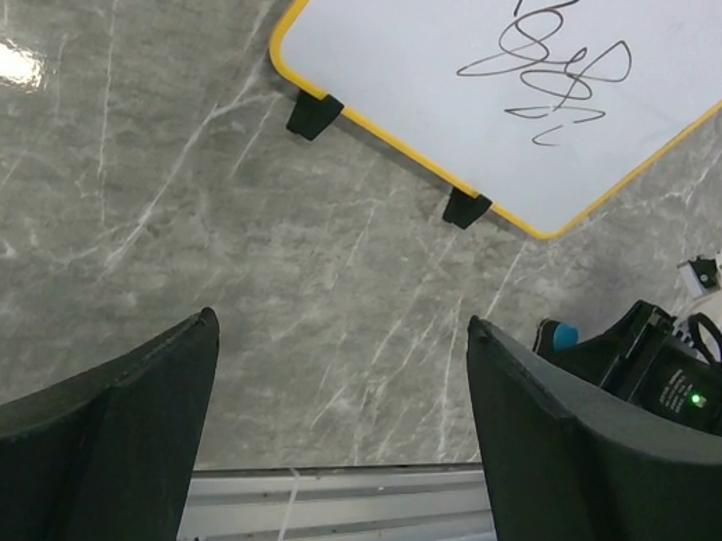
The camera is separated from the spot at pixel (629,67) by 14 in.
Between the spot at pixel (413,518) and the spot at pixel (719,366), the one lying at greater depth is the spot at pixel (413,518).
The camera sees the spot at pixel (117,526) at a depth of 4 in.
The distance from the camera to the spot at pixel (81,465) is 3 in.
By my estimate, the spot at pixel (614,175) is 17 in from the camera.
distance from the spot at pixel (117,526) to the spot at pixel (614,175) is roughly 17 in
Taking depth into account, the spot at pixel (413,518) and the spot at pixel (629,67) are 15 in apart.
